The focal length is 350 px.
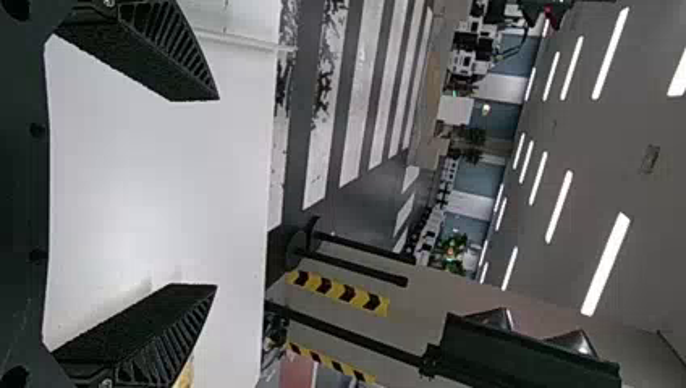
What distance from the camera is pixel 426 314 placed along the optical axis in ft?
8.226

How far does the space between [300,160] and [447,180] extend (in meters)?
13.679

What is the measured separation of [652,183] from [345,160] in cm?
280.1

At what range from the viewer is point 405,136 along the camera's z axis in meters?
5.913

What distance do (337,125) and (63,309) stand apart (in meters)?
2.712

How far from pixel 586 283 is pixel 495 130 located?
11.452 meters

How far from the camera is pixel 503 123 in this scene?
14177 millimetres

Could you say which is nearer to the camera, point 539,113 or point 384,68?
point 384,68

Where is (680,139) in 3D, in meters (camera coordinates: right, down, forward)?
(2.814, -0.440, 2.907)

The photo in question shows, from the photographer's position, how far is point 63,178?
1.096ft

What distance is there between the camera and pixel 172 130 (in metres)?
0.439

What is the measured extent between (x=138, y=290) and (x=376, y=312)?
7.559 ft

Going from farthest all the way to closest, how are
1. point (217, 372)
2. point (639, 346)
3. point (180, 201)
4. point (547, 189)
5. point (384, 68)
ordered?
point (547, 189) > point (384, 68) > point (639, 346) > point (217, 372) > point (180, 201)

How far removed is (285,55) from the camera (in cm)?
200.0

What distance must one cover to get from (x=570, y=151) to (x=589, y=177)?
1.423 meters

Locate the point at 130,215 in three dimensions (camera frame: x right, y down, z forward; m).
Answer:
(-0.251, 0.028, 0.411)

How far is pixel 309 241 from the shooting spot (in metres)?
2.962

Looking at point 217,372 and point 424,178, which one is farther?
point 424,178

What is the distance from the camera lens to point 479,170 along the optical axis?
14813mm

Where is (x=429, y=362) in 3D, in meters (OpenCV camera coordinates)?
(0.388, 0.770, 1.571)

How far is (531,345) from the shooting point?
5.049 ft

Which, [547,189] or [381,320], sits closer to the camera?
[381,320]

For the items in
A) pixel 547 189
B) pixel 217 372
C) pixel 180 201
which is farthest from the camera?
pixel 547 189
